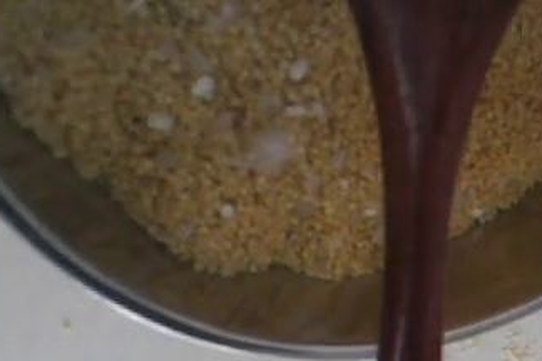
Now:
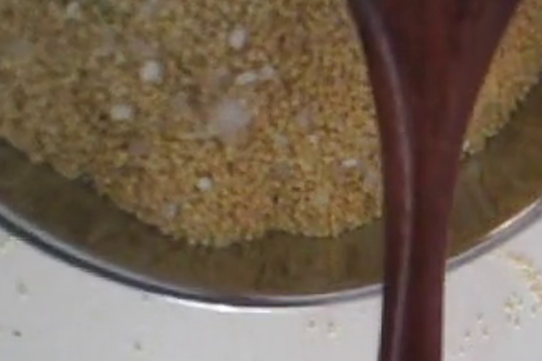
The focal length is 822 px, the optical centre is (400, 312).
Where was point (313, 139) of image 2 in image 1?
[343, 184]
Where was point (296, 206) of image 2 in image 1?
[307, 245]
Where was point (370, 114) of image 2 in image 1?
hidden
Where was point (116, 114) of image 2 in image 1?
[154, 122]
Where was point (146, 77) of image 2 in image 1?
[196, 91]
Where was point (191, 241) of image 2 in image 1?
[198, 266]
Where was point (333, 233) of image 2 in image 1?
[335, 277]
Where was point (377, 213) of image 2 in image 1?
[380, 263]
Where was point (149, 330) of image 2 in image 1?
[84, 309]
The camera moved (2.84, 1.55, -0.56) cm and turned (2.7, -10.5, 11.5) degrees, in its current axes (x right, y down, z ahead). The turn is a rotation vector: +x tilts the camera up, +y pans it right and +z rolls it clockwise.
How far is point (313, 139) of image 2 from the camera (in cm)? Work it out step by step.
Same point in image 1: (343, 184)
Lens distortion: small
With the camera's turn undone = (343, 184) rotated by (-2.7, 10.5, -11.5) degrees = (473, 222)
Shift in x = 473 − 313 = 160 px
Pixels from centre = 473 − 400 = 73 px
Depth = (focal length × move right − pixels from centre × move ahead) / shift = (822 × 2.84 − 73 × (-0.56)) / 160 = (2334.48 − (-40.88)) / 160 = 2375.36 / 160 = 14.8 cm
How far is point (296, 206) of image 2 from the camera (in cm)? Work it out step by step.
Same point in image 1: (307, 245)
Lens distortion: small
With the camera's turn undone = (307, 245) rotated by (-2.7, 10.5, -11.5) degrees = (450, 289)
Shift in x = 450 − 296 = 154 px
Pixels from centre = 450 − 400 = 50 px
Depth = (focal length × move right − pixels from centre × move ahead) / shift = (822 × 2.84 − 50 × (-0.56)) / 154 = (2334.48 − (-28)) / 154 = 2362.48 / 154 = 15.3 cm
